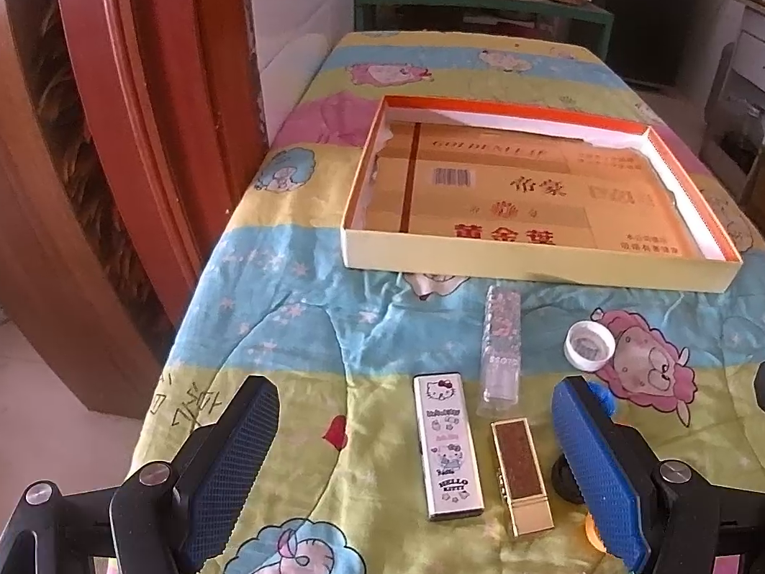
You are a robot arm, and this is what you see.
- Jaw opening for the Hello Kitty case? [centimeters]
- roughly 2.5 centimetres
- Is it the orange-rimmed box or the Hello Kitty case that's closer to the camera?
- the Hello Kitty case
